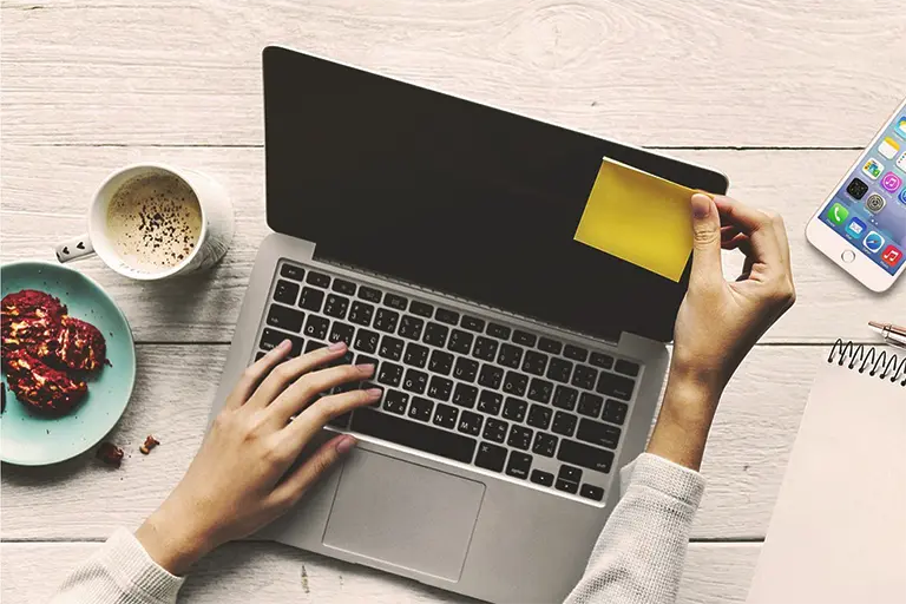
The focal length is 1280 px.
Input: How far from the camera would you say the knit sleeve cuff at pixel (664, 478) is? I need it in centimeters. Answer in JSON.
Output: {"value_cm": 86.8}
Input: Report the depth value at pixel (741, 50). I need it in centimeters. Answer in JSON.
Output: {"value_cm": 97.1}
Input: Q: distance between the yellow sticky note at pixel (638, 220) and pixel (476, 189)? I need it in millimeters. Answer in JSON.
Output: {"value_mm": 116}
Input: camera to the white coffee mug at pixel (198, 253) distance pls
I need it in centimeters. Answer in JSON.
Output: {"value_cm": 91.0}
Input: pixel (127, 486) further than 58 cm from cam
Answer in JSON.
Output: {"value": true}
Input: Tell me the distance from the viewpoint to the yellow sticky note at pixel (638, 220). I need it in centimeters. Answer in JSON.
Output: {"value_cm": 84.7}
